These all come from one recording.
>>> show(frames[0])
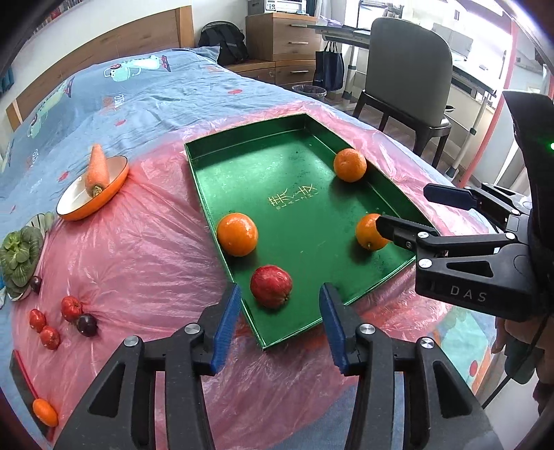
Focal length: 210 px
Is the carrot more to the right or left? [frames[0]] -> left
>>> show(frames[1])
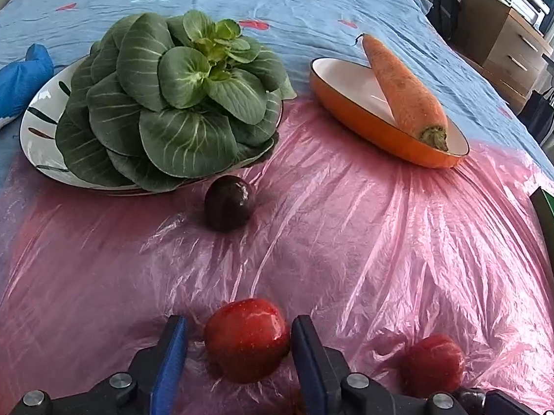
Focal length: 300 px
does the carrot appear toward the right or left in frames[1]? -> right
